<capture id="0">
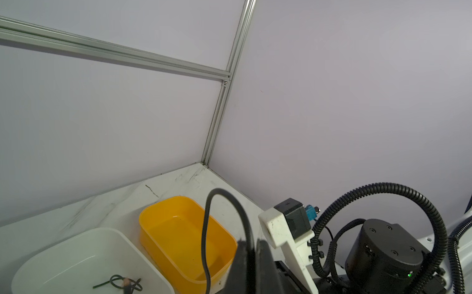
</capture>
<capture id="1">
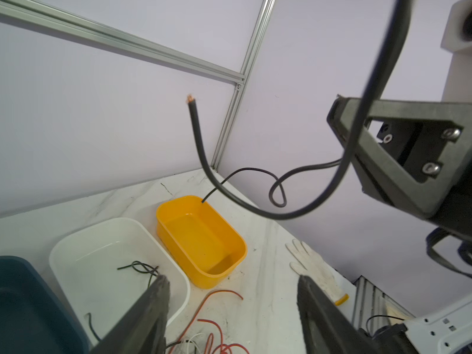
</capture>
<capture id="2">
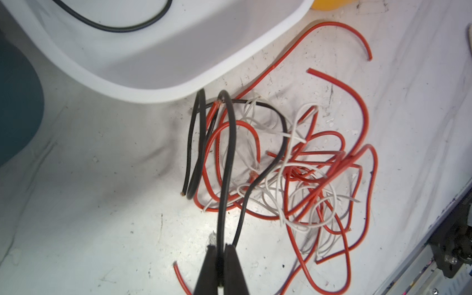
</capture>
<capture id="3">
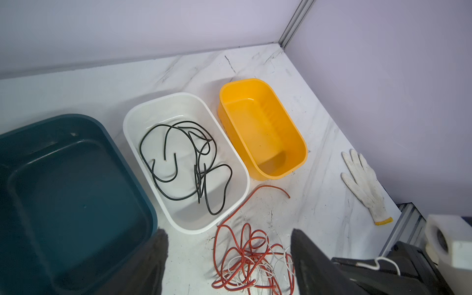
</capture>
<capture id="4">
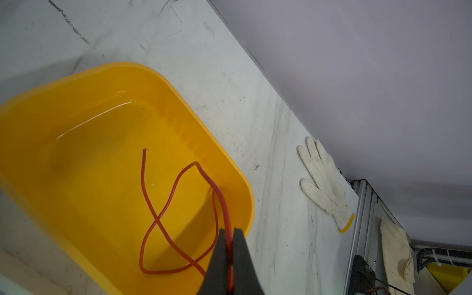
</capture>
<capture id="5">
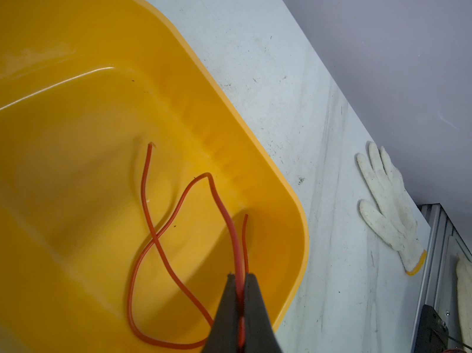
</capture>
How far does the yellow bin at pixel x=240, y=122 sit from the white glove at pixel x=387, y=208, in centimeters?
32.1cm
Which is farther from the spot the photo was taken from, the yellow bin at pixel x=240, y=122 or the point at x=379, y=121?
the point at x=379, y=121
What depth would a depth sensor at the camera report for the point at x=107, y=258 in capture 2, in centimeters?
13.5cm
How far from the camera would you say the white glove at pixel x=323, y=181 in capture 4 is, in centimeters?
40.1cm
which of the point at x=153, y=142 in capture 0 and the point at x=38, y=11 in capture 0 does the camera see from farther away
the point at x=153, y=142 in capture 0
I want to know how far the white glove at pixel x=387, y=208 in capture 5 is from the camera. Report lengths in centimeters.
32.9cm
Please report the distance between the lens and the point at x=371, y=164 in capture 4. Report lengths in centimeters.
46.8cm
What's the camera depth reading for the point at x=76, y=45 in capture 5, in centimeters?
14.7cm
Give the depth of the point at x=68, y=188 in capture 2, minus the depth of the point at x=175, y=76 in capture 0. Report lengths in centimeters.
-57.2cm
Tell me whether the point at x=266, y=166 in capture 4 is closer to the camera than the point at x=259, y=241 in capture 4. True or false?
false
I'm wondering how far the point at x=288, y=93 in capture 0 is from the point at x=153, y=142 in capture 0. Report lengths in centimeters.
50.7cm
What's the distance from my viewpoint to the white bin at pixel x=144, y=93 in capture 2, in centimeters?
8.3cm
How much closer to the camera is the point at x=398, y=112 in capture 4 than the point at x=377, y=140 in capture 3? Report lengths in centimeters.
21.1cm
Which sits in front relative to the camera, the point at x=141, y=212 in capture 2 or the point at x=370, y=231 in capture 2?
the point at x=141, y=212 in capture 2
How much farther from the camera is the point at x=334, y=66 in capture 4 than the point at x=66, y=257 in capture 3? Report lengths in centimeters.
13.7cm
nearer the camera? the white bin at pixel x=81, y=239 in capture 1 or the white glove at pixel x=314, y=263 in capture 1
the white bin
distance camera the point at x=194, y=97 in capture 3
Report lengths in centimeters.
35.6cm
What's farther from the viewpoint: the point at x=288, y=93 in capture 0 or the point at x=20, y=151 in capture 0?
the point at x=288, y=93 in capture 0
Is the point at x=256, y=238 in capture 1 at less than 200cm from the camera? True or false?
true
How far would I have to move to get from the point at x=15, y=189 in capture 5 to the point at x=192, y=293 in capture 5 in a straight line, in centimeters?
14.4cm
